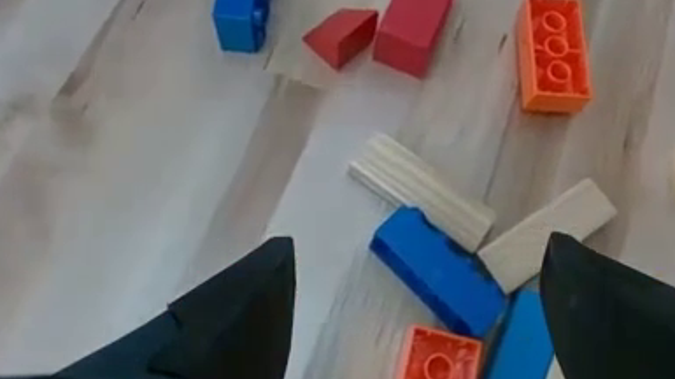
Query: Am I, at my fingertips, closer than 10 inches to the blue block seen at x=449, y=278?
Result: yep
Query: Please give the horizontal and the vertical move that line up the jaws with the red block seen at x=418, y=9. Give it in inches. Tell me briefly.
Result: Move the gripper 0.7 inches to the right and 1.2 inches up.
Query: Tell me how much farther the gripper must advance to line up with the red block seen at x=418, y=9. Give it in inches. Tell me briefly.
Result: Close to 8.6 inches.
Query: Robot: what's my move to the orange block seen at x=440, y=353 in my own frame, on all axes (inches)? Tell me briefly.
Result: 1.0 inches to the right, 4.4 inches down and 4.6 inches forward, relative to the hand.
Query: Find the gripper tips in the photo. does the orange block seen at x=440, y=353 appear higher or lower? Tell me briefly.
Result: The orange block seen at x=440, y=353 is lower in the photo.
